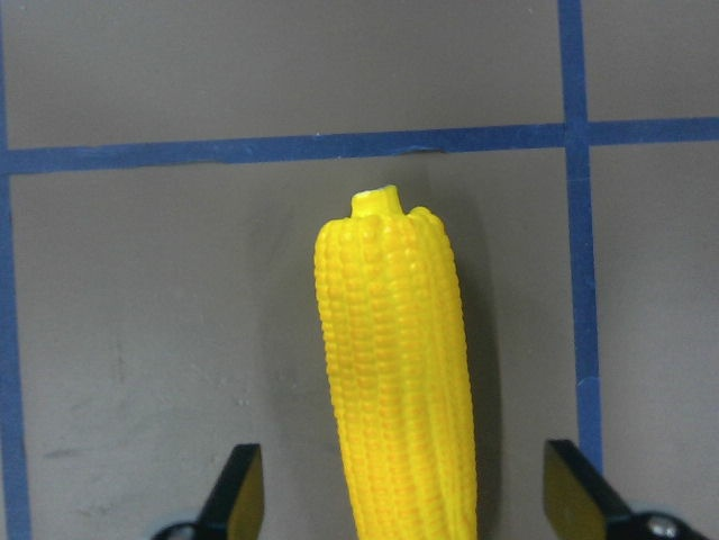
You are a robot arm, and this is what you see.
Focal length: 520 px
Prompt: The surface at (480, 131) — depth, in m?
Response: 0.211m

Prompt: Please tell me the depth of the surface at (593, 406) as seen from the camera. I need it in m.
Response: 0.217m

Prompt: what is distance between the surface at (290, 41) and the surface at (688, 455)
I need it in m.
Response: 0.237m

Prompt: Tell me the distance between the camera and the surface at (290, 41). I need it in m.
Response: 0.207m

